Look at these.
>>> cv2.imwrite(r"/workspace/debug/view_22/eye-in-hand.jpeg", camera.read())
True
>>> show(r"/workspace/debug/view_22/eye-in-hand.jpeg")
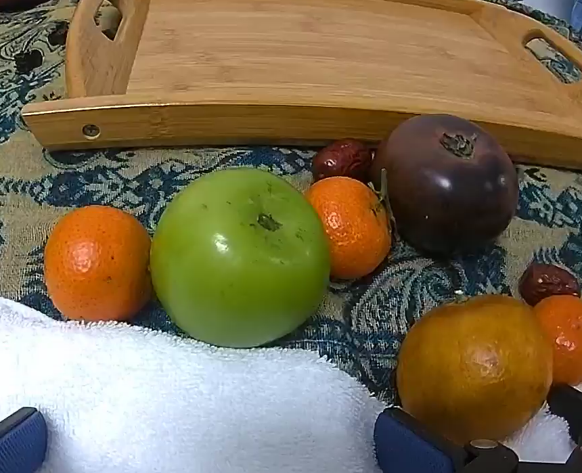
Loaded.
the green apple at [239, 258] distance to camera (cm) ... 14.4
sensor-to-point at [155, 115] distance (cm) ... 22.1
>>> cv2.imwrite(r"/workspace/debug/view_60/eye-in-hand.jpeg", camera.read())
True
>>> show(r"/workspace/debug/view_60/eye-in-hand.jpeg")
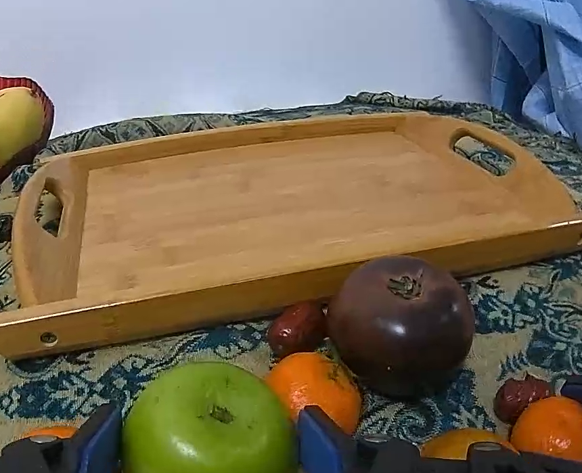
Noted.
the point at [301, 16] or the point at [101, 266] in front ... point at [101, 266]
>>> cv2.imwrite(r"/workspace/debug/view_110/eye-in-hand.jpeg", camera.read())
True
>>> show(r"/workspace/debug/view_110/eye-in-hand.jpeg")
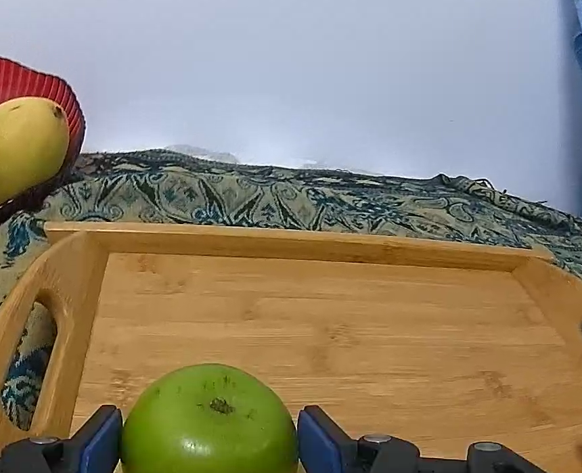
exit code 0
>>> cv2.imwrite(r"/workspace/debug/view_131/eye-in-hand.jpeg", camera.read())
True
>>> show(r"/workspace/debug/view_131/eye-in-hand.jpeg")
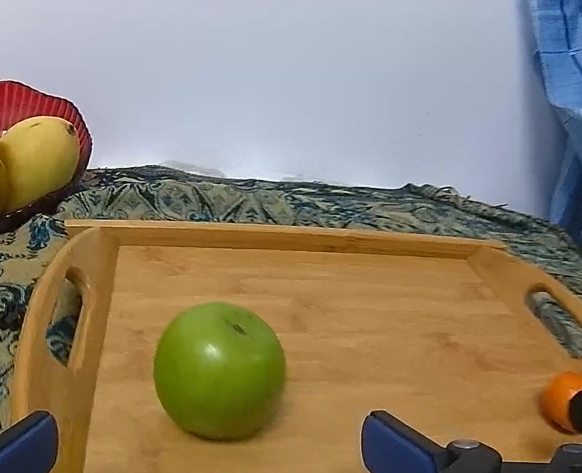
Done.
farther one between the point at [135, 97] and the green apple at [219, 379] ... point at [135, 97]
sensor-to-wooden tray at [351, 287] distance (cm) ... 37.1
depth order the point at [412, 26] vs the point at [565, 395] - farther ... point at [412, 26]
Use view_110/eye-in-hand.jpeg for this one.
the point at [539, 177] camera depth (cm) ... 75.2
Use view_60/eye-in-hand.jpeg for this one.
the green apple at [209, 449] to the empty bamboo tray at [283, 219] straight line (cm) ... 21.4
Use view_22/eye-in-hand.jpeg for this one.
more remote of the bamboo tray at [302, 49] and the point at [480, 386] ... bamboo tray at [302, 49]
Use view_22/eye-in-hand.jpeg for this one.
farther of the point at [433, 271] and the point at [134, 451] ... point at [433, 271]
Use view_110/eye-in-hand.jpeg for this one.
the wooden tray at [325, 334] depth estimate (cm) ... 27.6
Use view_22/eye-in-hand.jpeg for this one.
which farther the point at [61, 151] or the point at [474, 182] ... point at [61, 151]
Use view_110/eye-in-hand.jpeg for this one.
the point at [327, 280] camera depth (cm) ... 32.6
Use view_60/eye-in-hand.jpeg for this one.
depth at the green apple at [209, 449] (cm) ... 12.9
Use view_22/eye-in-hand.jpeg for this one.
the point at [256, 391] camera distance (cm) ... 14.9
